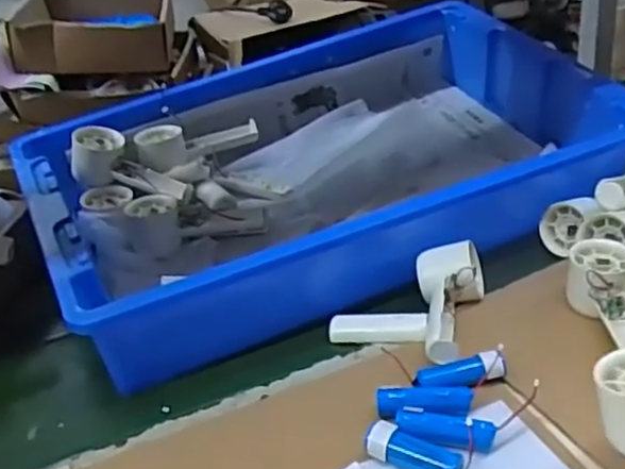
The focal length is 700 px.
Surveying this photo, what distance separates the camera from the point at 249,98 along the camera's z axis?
915 mm

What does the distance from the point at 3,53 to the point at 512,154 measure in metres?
0.671

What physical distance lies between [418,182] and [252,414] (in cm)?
40.8

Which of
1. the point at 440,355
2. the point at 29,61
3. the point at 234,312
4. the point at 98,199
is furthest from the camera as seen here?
the point at 29,61

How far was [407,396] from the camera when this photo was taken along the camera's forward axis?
1.773ft

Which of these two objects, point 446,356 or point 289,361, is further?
point 289,361

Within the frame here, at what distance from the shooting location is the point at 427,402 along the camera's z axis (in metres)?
0.534

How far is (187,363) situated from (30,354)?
21.6 cm

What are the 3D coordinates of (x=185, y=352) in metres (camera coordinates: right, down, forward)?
(-0.117, 0.109, 0.654)

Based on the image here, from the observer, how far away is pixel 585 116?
0.803m

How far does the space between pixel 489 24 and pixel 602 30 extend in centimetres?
27.2

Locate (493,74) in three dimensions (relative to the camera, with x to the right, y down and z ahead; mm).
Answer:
(254, -223, 967)

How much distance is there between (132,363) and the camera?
0.613 metres

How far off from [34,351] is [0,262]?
0.368 ft

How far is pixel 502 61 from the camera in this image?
0.940 meters

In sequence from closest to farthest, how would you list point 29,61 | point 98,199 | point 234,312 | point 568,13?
point 234,312 → point 98,199 → point 29,61 → point 568,13

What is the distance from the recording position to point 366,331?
2.121 feet

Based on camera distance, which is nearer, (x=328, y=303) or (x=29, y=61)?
(x=328, y=303)

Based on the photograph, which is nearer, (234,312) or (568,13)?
(234,312)

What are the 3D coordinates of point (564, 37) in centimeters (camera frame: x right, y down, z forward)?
(48.9, -38.0, 132.9)

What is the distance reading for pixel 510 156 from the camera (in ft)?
2.878

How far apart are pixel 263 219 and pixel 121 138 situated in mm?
198

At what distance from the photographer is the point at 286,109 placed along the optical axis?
96.1 centimetres
